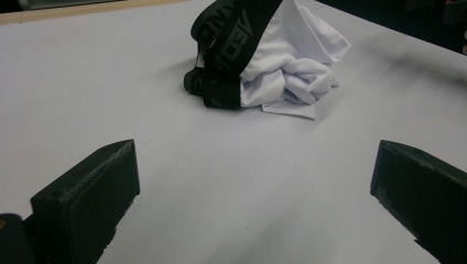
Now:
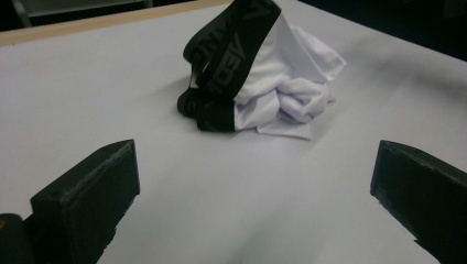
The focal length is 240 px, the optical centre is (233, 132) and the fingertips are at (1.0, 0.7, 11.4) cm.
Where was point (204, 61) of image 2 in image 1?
[212, 37]
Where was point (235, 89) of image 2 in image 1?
[242, 65]
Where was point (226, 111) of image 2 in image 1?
[232, 87]
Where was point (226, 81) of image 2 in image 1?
[233, 56]
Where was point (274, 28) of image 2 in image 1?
[282, 6]
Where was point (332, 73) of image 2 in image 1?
[337, 55]
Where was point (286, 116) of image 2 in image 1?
[291, 96]
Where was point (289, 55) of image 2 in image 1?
[295, 36]
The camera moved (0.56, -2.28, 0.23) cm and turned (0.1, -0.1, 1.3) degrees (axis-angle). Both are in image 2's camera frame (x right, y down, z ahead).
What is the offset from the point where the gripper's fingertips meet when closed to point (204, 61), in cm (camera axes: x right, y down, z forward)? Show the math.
Match in image 1: (212, 37)
Lens distortion: small
Corrected for the turn = (212, 37) rotated by (-0.1, 0.1, -1.3) degrees = (210, 38)
Parallax in y = 38 - 61 = -23 px
Pixels from centre = 38 - 132 = -94 px
Depth = (focal length × move down - pixels from centre × move ahead) / parallax = (240 × (-2.28) - (-94) × 0.23) / (-23) = (-547.2 - (-21.62)) / (-23) = -525.58 / (-23) = 22.9 cm
Right of the camera = (x - centre x) × depth / focal length = (204 - 233) × 22.9 / 240 = -2.8 cm
Down from the camera = (y - centre y) × depth / focal length = (61 - 132) × 22.9 / 240 = -6.8 cm
Offset = (right, down, depth) - fingertips = (-2.8, -6.8, 22.9) - (1.0, 0.7, 11.4) = (-3.8, -7.5, 11.5) cm
Between the fingers? no
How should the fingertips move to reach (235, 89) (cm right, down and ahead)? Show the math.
Match in image 1: (242, 65)
Lens distortion: small
Corrected for the turn = (242, 65) rotated by (-0.1, 0.1, -1.3) degrees = (241, 65)
Parallax in y = 65 - 89 = -24 px
Pixels from centre = 65 - 132 = -67 px
Depth = (focal length × move down - pixels from centre × move ahead) / parallax = (240 × (-2.28) - (-67) × 0.23) / (-24) = (-547.2 - (-15.41)) / (-24) = -531.79 / (-24) = 22.2 cm
Right of the camera = (x - centre x) × depth / focal length = (235 - 233) × 22.2 / 240 = 0.2 cm
Down from the camera = (y - centre y) × depth / focal length = (89 - 132) × 22.2 / 240 = -4.0 cm
Offset = (right, down, depth) - fingertips = (0.2, -4.0, 22.2) - (1.0, 0.7, 11.4) = (-0.8, -4.7, 10.8) cm
Between the fingers? no
